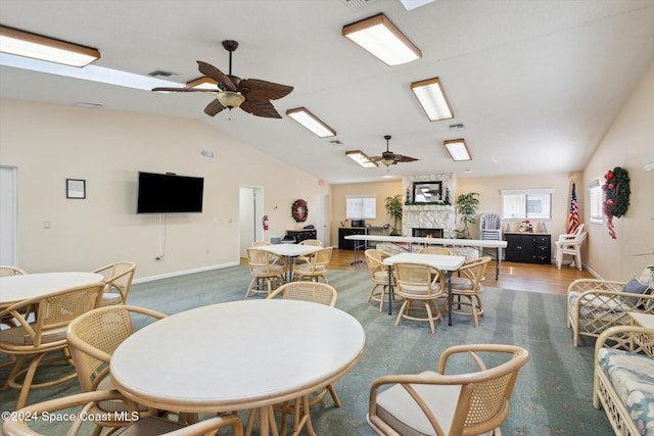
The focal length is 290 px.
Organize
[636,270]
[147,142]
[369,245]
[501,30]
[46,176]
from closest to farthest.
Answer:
[501,30] < [636,270] < [46,176] < [147,142] < [369,245]

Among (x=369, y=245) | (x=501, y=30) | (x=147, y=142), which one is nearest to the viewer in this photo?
(x=501, y=30)

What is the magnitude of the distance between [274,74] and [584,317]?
14.8ft

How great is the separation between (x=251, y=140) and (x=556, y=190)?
8292mm

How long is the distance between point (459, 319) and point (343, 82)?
12.0 ft

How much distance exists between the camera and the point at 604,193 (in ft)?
15.5

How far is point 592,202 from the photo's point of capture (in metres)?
6.49

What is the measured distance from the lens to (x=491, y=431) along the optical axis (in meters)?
1.19

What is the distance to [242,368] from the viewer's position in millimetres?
1115

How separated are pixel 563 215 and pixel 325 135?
686 cm

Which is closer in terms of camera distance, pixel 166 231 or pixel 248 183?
pixel 166 231

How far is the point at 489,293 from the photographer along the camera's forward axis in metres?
4.83

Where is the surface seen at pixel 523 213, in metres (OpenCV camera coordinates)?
(5.69, -0.12, 8.49)

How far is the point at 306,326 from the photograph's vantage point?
4.96 ft

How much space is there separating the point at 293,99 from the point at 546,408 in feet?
16.3

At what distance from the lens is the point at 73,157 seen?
4828 mm

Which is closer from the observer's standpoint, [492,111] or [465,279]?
[465,279]

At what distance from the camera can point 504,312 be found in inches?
154

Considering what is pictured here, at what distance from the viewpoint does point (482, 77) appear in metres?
4.07

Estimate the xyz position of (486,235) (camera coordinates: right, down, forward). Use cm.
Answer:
(468, 51, 859)

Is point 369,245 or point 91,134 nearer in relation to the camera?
point 91,134

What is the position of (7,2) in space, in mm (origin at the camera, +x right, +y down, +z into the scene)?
(-2631, -1776, 2420)

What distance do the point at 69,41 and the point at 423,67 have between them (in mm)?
4049
